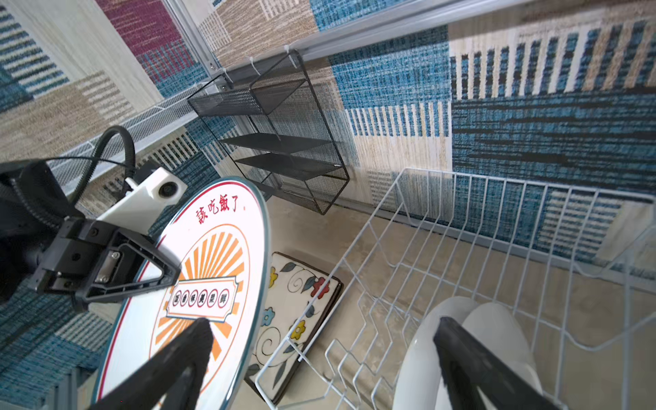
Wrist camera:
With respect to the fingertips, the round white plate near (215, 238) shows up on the left side of the frame.
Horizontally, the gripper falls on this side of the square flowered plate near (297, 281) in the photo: right
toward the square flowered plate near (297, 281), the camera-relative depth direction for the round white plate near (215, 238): farther
